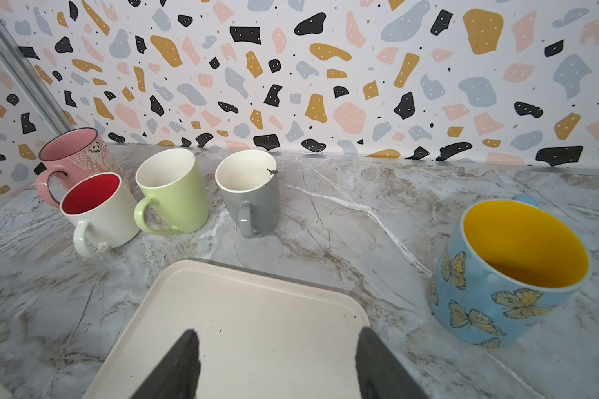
Operator: Would the pink mug at (76, 155) need a longer hook than the butterfly mug at (512, 266) to pull it in to the camera?
Robot: yes
Operator: Which way, right or left in the camera's view, would the butterfly mug at (512, 266) move if kicked on the side turned away from the pink mug at (76, 155)?
Robot: left
Operator: If someone said the butterfly mug at (512, 266) is to the right of the grey mug at (245, 173) in this photo, would they be right?
Robot: yes
Operator: If someone denied that the pink mug at (76, 155) is nearer the camera than the butterfly mug at (512, 266), would they be wrong or right?
Robot: right
Operator: Approaching the pink mug at (76, 155) to sweep it apart from the green mug at (180, 200): come at it from the left or right, in camera terms?
Robot: right
